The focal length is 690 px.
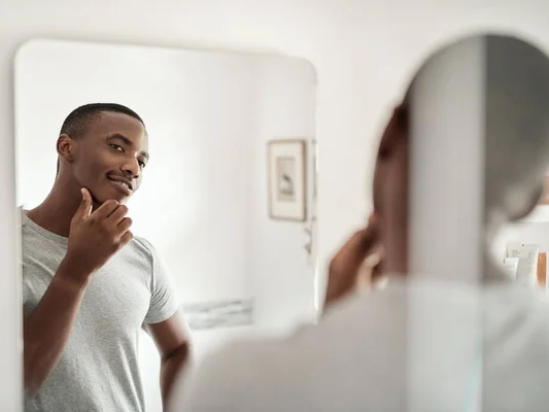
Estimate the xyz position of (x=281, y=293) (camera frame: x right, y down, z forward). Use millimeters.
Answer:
(11, 132, 1046)

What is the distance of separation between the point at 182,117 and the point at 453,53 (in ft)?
1.49

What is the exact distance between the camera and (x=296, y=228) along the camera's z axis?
1062 mm

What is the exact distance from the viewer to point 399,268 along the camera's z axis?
3.30 ft

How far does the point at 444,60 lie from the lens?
110cm

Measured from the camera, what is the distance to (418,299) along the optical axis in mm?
1017

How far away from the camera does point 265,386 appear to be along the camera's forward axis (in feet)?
3.15

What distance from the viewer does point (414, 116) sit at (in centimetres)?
103

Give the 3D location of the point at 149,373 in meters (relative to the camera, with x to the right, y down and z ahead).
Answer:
(-0.18, 0.24, 0.98)

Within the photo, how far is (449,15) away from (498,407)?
2.08ft

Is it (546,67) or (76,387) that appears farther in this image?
(546,67)

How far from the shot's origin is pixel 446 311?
104cm

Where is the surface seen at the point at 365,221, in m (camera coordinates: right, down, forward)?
(0.14, 0.02, 1.04)

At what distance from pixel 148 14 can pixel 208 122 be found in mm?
176

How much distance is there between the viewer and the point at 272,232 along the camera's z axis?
1.05 metres

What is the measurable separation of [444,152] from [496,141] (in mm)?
82

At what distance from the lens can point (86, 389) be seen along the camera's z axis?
0.95 meters

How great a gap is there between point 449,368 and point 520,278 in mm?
190

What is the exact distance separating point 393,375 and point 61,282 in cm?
49
